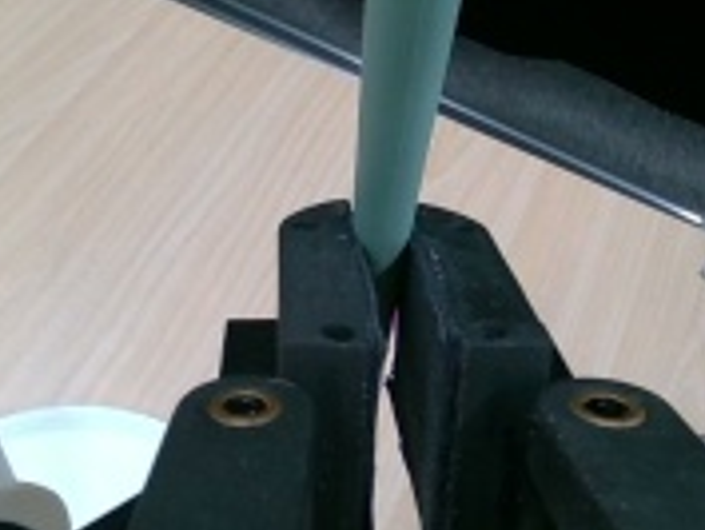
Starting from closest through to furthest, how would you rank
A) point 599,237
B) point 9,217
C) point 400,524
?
point 400,524 < point 9,217 < point 599,237

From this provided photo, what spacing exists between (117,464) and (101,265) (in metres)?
0.125

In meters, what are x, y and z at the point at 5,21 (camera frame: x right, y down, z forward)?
(-0.237, -0.166, 0.584)

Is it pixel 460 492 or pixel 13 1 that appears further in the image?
pixel 13 1

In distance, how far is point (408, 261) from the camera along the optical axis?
0.109 meters

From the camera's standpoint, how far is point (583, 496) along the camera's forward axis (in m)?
0.067

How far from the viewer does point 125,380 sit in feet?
1.480

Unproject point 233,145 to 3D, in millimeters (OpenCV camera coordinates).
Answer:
(-77, -76, 553)

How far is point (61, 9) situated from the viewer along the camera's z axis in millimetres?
599

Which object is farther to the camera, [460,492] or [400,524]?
[400,524]

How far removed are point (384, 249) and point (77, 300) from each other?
398 mm

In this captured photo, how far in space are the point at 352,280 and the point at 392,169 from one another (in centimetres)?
1.3

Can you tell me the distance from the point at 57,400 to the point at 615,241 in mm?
351

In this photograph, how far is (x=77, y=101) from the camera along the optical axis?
1.816ft

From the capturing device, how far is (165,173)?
1.747 ft

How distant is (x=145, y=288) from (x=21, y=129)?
0.143 meters

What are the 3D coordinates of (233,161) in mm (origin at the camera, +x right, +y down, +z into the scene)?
(-76, -65, 545)

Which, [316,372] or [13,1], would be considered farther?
[13,1]

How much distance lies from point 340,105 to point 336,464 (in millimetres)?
517

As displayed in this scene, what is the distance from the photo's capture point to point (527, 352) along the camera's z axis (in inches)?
3.29

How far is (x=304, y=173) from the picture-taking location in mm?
548

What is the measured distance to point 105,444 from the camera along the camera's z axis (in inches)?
16.50

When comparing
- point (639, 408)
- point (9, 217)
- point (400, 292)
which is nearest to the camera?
point (639, 408)
